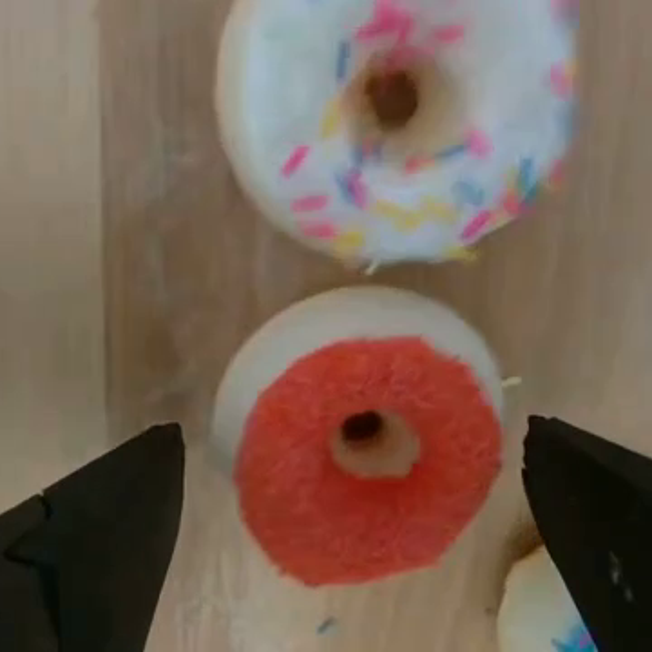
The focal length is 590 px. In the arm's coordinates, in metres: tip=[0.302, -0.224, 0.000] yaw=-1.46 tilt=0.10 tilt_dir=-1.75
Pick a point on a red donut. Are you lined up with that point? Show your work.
Red donut: at (370, 459)
Where the gripper would land: (349, 434)
Error right in the picture ≈ 0.001 m
Error up in the picture ≈ 0.002 m
Picture right, in the arm's axes = (cos(yaw), sin(yaw)) = (cos(-1.46), sin(-1.46)) = (0.111, -0.994)
Picture up, in the arm's axes = (-sin(yaw), cos(yaw)) = (0.994, 0.111)
Move = error right × picture right + error up × picture up = 0.001 × (0.111, -0.994) + 0.002 × (0.994, 0.111) = (0.002, -0.001) m
Target = tip + move = (0.302, -0.224) + (0.002, -0.001) = (0.304, -0.225) m
Length of the move = √(0.002² + (-0.001)²) = 0.002 m
Lined up (within 0.02 m)? 0.002 < 0.02, so yes
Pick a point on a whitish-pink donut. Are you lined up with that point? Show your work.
Whitish-pink donut: at (395, 124)
Where the gripper would land: (349, 434)
Error right in the picture ≈ 0.005 m
Error up in the picture ≈ 0.055 m
Picture right, in the arm's axes = (cos(yaw), sin(yaw)) = (cos(-1.46), sin(-1.46)) = (0.111, -0.994)
Picture up, in the arm's axes = (-sin(yaw), cos(yaw)) = (0.994, 0.111)
Move = error right × picture right + error up × picture up = 0.005 × (0.111, -0.994) + 0.055 × (0.994, 0.111) = (0.055, 0.001) m
Target = tip + move = (0.302, -0.224) + (0.055, 0.001) = (0.357, -0.223) m
Length of the move = √(0.055² + 0.001²) = 0.055 m
Lined up (within 0.02 m)? 0.055 ≥ 0.02, so no
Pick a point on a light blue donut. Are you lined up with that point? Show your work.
Light blue donut: at (547, 607)
Where the gripper would land: (349, 434)
Error right in the picture ≈ 0.041 m
Error up in the picture ≈ -0.040 m
Picture right, in the arm's axes = (cos(yaw), sin(yaw)) = (cos(-1.46), sin(-1.46)) = (0.111, -0.994)
Picture up, in the arm's axes = (-sin(yaw), cos(yaw)) = (0.994, 0.111)
Move = error right × picture right + error up × picture up = 0.041 × (0.111, -0.994) + (-0.040) × (0.994, 0.111) = (-0.035, -0.045) m
Target = tip + move = (0.302, -0.224) + (-0.035, -0.045) = (0.267, -0.269) m
Length of the move = √((-0.035)² + (-0.045)²) = 0.057 m
Lined up (within 0.02 m)? 0.057 ≥ 0.02, so no
